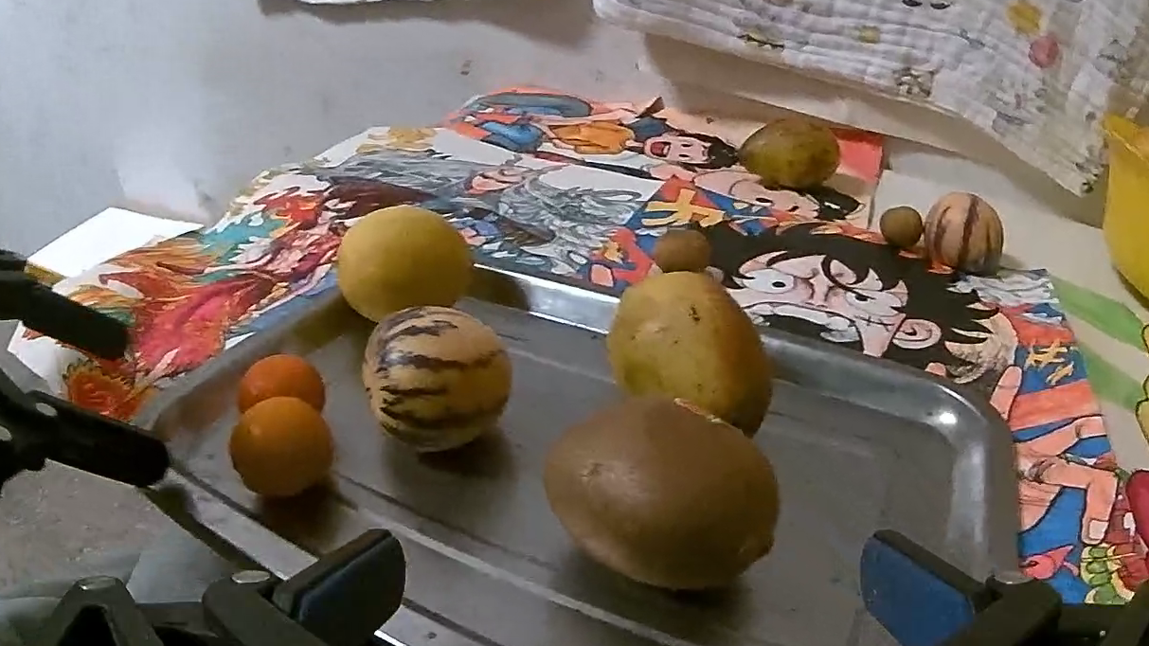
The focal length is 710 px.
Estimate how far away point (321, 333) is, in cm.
30.0
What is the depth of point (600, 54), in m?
0.606
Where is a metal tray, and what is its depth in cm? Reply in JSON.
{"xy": [869, 446], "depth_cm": 26.2}
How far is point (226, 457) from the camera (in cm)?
23.1
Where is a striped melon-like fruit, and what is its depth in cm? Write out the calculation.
Pixel: (437, 373)
Opposite edges: (368, 399), (506, 353)
Size in pixels = √((506 - 368)² + (399 - 353)²) = 145 px
Physical size ≈ 4.8 cm
Distance from the camera = focal length · physical size / size in pixels = 710 · 4.8 / 145 = 23.5 cm
